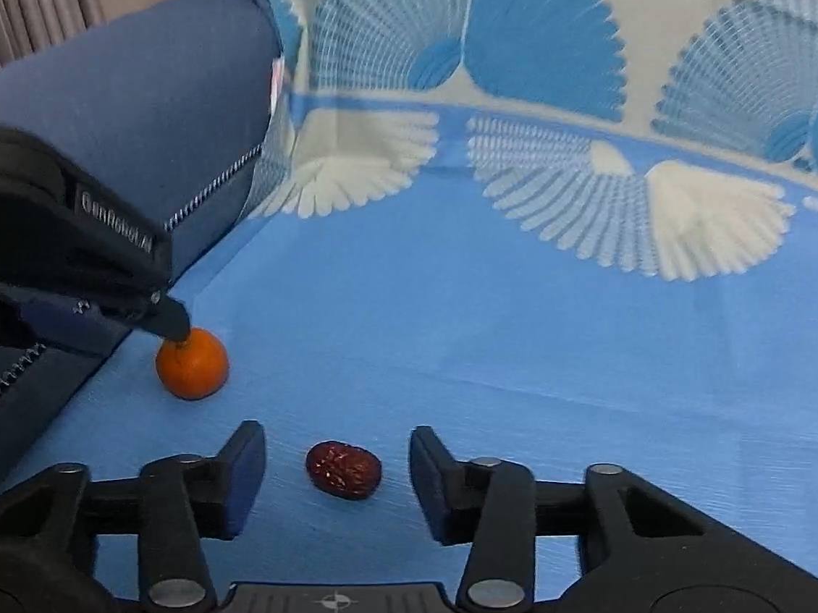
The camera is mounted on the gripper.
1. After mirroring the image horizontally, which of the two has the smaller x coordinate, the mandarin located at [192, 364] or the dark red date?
the dark red date
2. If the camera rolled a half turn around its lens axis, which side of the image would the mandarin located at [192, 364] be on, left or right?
right
